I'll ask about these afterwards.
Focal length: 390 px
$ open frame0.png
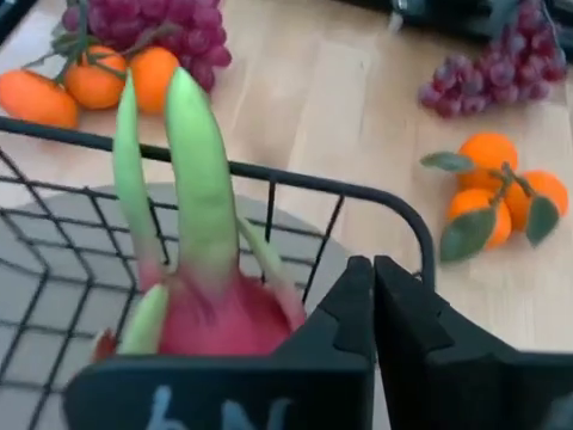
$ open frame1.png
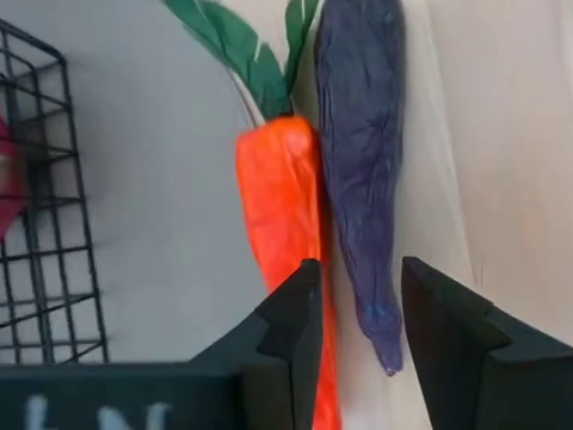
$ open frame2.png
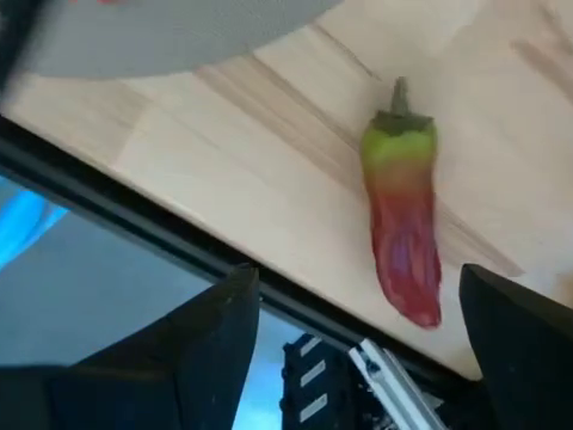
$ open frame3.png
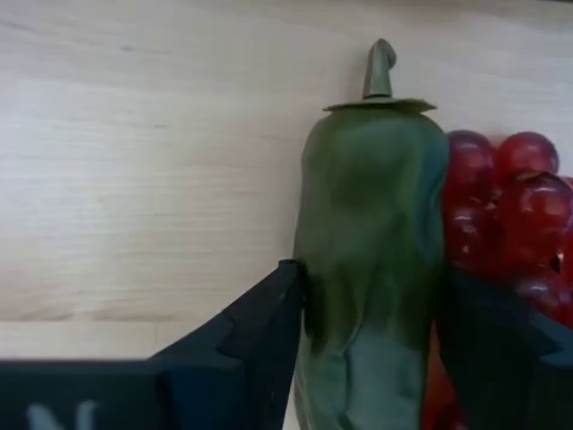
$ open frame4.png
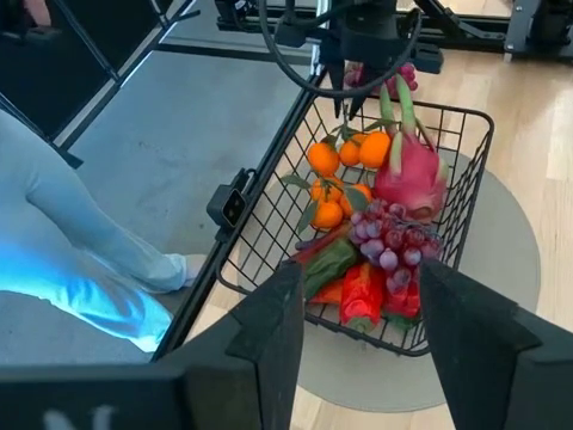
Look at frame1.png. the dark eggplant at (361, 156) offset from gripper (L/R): right 0.4cm
